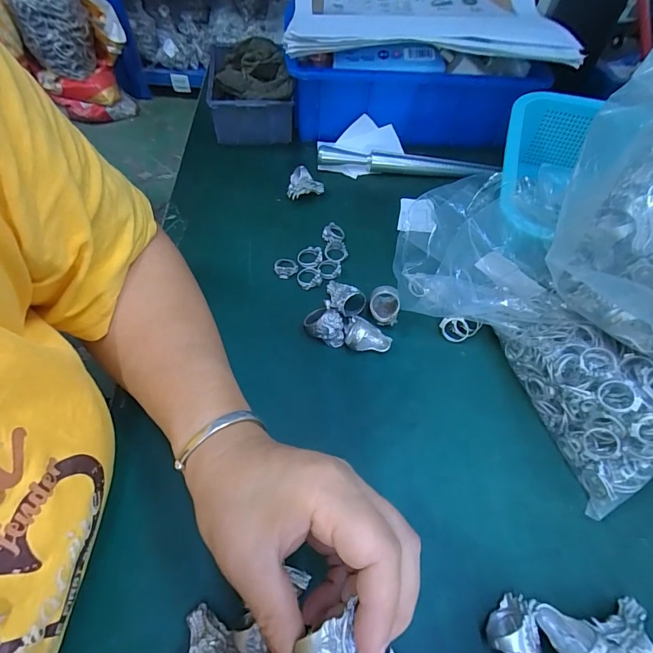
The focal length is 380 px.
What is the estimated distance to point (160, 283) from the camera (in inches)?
10.19

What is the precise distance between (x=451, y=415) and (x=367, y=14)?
0.474 metres

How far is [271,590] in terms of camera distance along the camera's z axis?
0.538ft

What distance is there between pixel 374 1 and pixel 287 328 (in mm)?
459

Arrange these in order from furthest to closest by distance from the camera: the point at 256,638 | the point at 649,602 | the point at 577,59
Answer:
the point at 577,59, the point at 649,602, the point at 256,638

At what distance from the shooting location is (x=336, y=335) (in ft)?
1.016

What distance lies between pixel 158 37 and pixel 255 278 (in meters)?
2.427

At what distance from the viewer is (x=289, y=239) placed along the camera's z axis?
382 mm

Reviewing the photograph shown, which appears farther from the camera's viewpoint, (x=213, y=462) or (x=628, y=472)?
(x=628, y=472)

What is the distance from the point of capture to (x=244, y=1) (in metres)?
2.081

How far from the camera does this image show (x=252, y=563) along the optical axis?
16.5 cm

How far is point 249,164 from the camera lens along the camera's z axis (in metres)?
0.451

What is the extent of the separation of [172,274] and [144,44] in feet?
8.200

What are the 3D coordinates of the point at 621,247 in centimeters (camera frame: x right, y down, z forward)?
(19.2, -5.1, 25.0)

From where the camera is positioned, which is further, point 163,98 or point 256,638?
point 163,98

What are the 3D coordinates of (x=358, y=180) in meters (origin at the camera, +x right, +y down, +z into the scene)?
(0.037, -0.170, 0.448)

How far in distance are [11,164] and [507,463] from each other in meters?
0.325

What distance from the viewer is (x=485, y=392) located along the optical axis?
30.8 cm

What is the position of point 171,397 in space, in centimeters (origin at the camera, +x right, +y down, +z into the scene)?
(-8.8, 4.0, 21.8)

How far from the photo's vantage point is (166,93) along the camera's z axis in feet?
6.895

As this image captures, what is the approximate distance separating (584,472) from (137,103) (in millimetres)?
2422

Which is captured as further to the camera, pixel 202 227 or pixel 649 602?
pixel 202 227

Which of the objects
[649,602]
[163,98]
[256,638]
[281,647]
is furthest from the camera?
[163,98]
